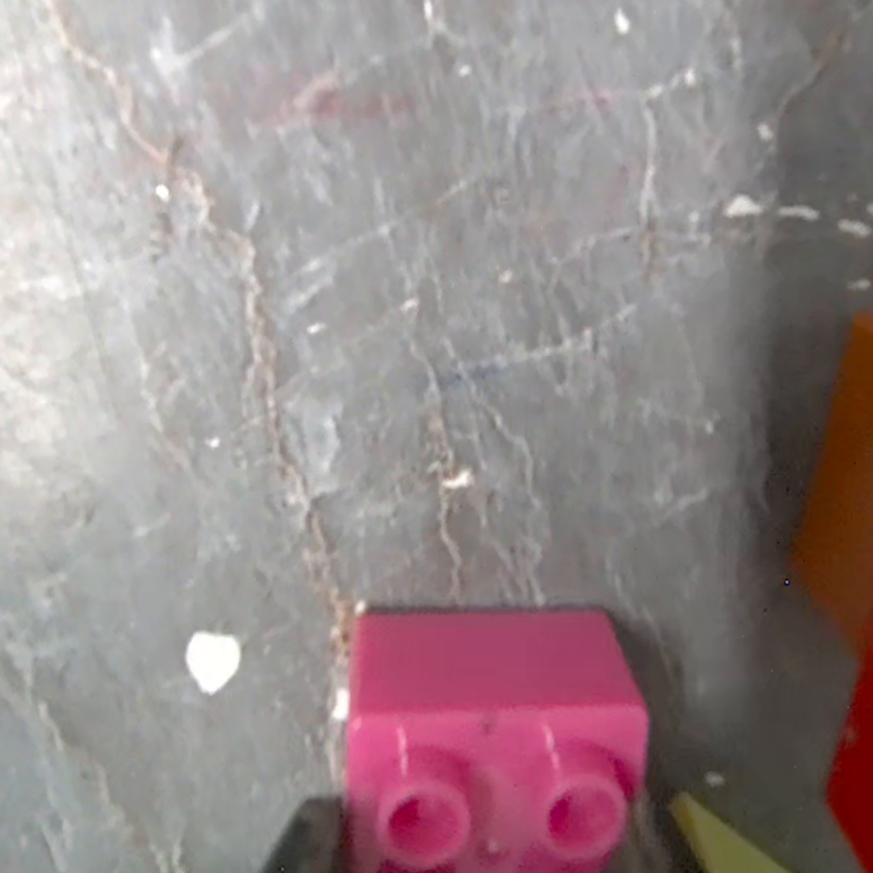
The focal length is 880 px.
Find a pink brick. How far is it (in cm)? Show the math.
Pixel: (491, 702)
Edges: (348, 807), (628, 807)
Size in the image = 628 − 348 = 280 px
Physical size ≈ 2.9 cm
Depth = focal length × physical size / size in the image = 880 × 2.9 / 280 = 9.1 cm
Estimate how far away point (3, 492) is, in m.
0.102
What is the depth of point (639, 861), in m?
0.087
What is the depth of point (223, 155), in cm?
9.4
